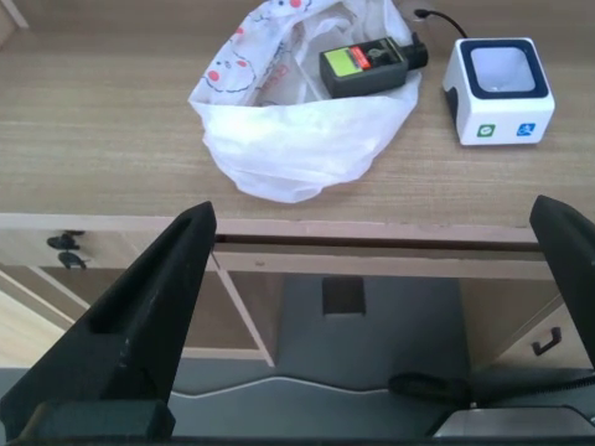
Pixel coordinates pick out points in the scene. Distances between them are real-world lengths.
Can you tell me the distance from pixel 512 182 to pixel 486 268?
0.119 m

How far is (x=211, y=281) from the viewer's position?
104.1cm

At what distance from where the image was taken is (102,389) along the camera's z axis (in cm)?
7.2

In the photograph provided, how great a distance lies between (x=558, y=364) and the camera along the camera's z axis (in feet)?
2.951

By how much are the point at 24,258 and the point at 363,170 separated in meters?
0.451

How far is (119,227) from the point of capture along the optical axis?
0.444 m

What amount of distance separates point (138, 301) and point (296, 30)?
1.784 ft

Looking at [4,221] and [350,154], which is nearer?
[350,154]

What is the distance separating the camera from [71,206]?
1.449ft

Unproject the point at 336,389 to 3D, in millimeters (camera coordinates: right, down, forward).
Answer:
(96, 407, 995)

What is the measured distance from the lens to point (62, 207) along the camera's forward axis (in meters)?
0.441

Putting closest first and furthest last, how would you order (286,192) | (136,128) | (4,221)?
1. (286,192)
2. (4,221)
3. (136,128)

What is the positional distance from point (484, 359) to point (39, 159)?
0.909 m

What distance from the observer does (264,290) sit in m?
0.875

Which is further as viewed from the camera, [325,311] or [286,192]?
[325,311]

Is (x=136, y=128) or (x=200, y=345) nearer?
(x=136, y=128)

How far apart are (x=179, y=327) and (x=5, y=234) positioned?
501 mm

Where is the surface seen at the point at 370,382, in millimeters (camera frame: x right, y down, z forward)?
(179, 393, 997)

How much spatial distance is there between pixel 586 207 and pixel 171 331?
45.0 centimetres

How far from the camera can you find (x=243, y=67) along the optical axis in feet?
1.473

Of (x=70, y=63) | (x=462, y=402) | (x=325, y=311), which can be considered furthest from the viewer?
(x=325, y=311)

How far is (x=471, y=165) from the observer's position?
44.5cm

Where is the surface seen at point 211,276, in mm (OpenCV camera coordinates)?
(-211, 135, 1044)
